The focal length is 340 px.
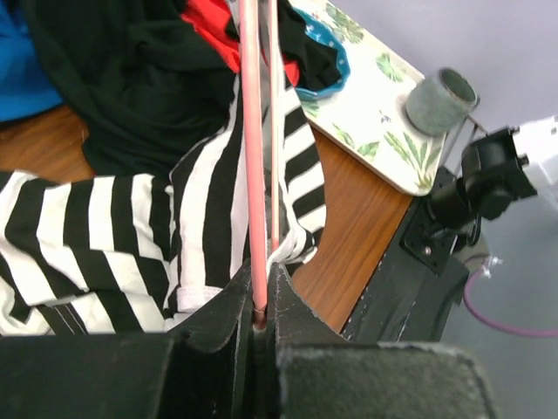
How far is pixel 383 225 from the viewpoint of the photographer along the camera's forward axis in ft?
1.530

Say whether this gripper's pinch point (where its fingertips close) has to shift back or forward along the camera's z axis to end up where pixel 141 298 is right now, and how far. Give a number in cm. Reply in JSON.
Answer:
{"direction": "forward", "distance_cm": 14.4}

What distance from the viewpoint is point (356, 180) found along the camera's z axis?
485mm

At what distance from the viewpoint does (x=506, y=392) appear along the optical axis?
16.26 inches

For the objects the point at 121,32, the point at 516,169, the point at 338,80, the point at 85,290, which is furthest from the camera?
the point at 338,80

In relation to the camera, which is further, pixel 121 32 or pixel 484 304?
pixel 484 304

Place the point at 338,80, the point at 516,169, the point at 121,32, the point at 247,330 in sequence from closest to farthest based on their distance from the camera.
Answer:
the point at 247,330
the point at 121,32
the point at 516,169
the point at 338,80

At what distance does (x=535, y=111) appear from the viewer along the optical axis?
617 millimetres

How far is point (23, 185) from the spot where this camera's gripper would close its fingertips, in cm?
24.6

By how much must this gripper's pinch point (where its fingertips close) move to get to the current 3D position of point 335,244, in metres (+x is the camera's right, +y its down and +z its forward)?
(0.071, 0.016, 0.272)

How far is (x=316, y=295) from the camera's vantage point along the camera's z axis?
0.379 meters

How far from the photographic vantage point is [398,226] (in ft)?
1.569

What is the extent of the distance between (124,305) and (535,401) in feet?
1.633

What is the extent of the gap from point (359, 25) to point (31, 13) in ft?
1.852

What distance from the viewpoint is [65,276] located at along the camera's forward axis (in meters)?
0.265

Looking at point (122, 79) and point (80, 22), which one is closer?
point (80, 22)

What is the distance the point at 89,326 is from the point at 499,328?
0.489m

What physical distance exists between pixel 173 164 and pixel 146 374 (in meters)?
0.339

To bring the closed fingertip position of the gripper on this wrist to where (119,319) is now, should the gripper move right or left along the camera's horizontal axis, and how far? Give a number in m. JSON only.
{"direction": "left", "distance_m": 0.127}

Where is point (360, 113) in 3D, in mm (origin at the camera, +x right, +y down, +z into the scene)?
(123, -160, 547)

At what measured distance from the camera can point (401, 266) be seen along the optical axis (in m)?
0.443

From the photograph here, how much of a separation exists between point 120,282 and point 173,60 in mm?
217

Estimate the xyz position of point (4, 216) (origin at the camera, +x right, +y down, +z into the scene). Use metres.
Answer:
(-0.215, 0.003, 0.258)

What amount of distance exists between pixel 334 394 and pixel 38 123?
0.414 m

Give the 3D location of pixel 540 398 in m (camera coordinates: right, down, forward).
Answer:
(0.327, 0.237, 0.429)

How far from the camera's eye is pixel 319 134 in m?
0.495
